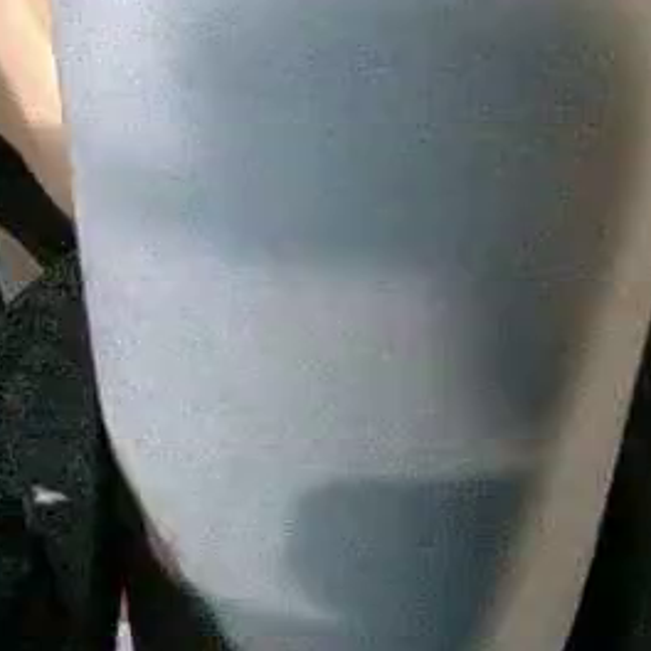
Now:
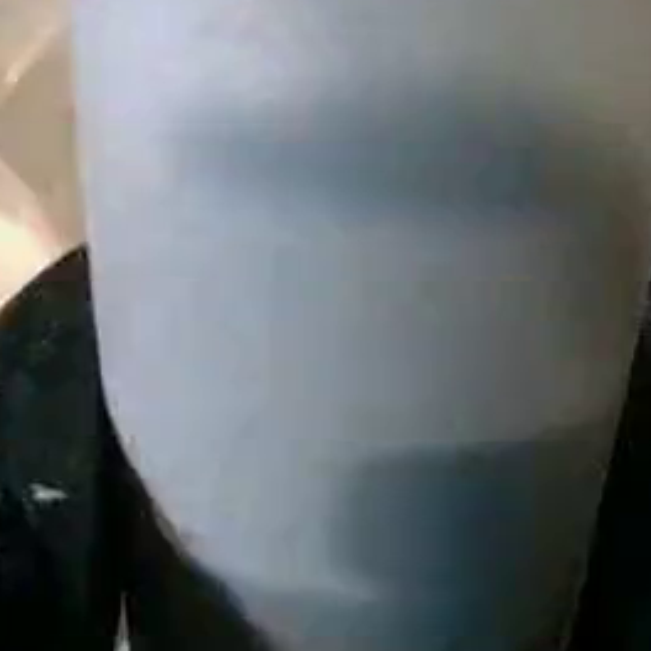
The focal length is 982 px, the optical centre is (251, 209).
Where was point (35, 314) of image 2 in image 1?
on the gripper
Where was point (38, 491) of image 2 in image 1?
on the gripper
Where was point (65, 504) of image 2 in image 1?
on the gripper
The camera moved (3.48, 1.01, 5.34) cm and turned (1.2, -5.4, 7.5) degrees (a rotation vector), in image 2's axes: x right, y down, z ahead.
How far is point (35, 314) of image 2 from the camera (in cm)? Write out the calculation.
Same point in image 1: it moves with the camera, so can't triangulate
Depth by eye ≈ 7.8 cm
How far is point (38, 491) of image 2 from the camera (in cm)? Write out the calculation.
Same point in image 1: it moves with the camera, so can't triangulate
Depth by eye ≈ 6.4 cm
